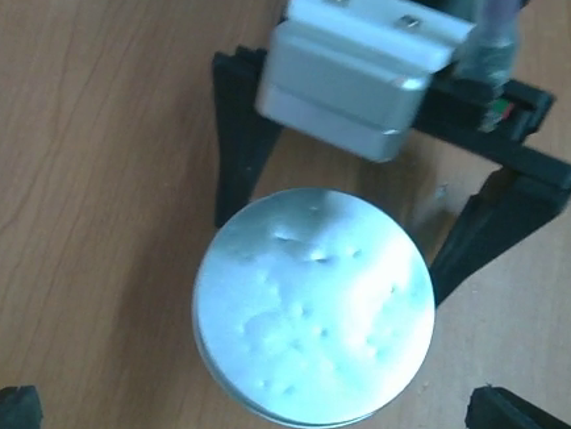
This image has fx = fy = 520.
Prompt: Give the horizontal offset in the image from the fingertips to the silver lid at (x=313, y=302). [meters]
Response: right: 0.020m

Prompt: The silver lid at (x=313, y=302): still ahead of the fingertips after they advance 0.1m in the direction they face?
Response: no

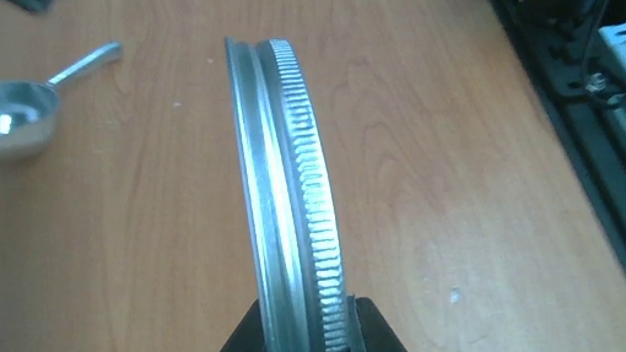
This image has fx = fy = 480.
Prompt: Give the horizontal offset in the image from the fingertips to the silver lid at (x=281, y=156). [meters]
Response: left: 0.005m

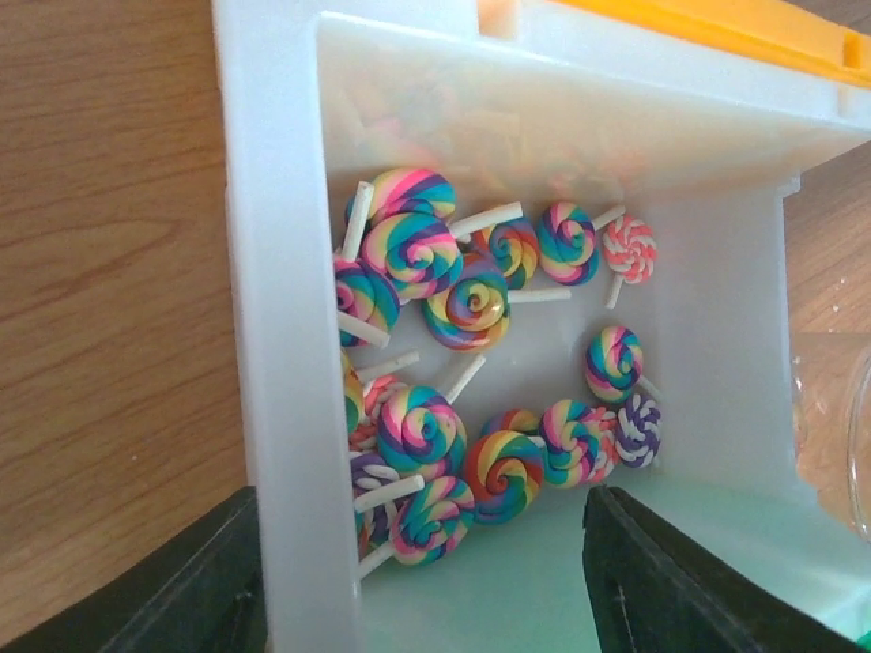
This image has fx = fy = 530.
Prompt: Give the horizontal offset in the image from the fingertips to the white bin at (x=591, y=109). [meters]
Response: right: 0.030m

